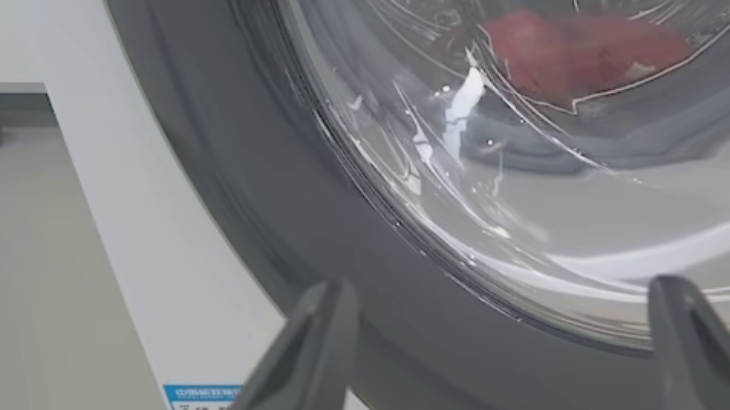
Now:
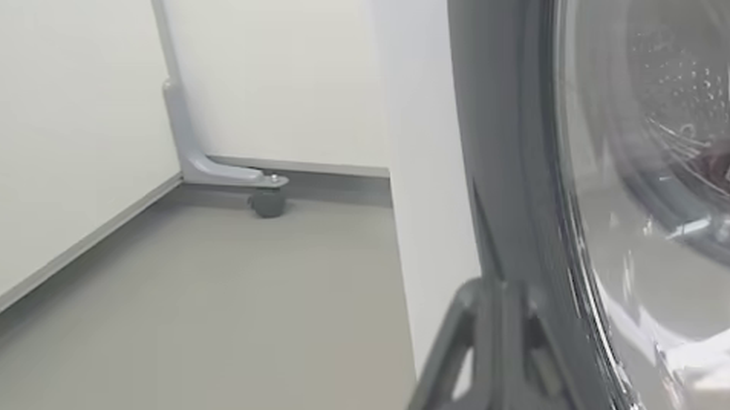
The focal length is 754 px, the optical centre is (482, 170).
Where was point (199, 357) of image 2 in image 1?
out of view
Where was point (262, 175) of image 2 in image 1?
out of view
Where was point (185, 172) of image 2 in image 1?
out of view
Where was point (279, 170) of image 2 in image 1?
out of view
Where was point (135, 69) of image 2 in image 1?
out of view
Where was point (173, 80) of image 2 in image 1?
out of view
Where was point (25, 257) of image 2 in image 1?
out of view
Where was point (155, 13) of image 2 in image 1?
out of view
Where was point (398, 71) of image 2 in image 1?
out of view
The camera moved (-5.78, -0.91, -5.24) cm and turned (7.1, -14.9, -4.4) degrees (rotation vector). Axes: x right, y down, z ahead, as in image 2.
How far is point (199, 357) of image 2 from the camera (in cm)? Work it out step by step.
Match in image 1: out of view, so can't triangulate
Depth by eye: about 89.3 cm
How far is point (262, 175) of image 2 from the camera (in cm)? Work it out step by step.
Match in image 1: out of view, so can't triangulate
Depth by eye: about 118.3 cm
